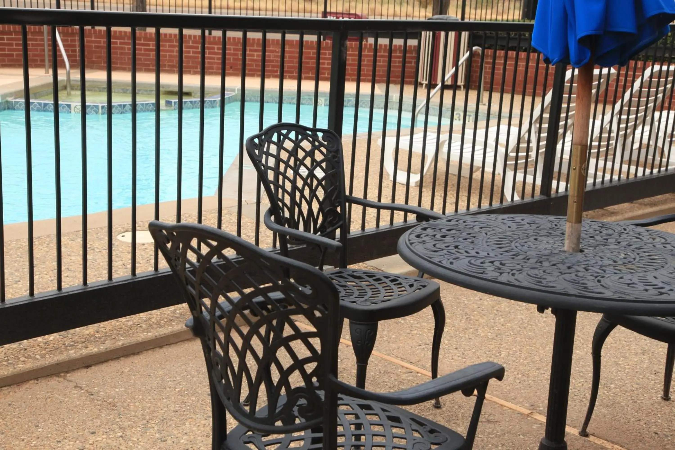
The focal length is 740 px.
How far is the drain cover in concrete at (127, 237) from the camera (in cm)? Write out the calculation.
Edge pixels: (116, 237), (152, 237)
Real size ≈ 22.1 cm
Apparent size = 152 - 116 = 36 px
Depth = focal length * real size / apparent size = 740 * 22.1 / 36 = 454.3 cm
